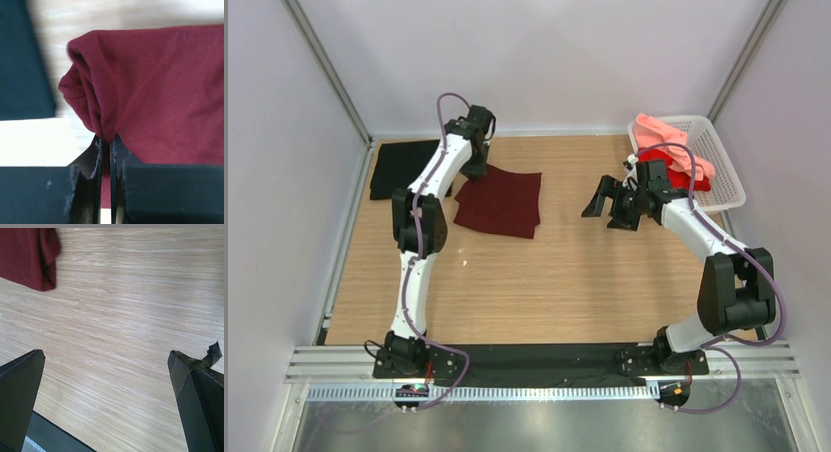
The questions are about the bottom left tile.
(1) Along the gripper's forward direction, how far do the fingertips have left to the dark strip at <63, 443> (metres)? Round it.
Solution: 0.03 metres
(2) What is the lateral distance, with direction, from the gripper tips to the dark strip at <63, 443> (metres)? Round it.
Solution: 0.09 metres left
